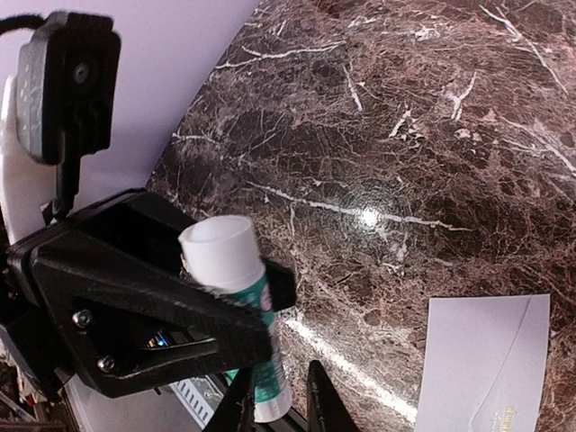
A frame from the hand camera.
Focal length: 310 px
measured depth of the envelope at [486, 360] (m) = 0.196
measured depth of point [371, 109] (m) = 0.332
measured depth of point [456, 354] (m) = 0.212
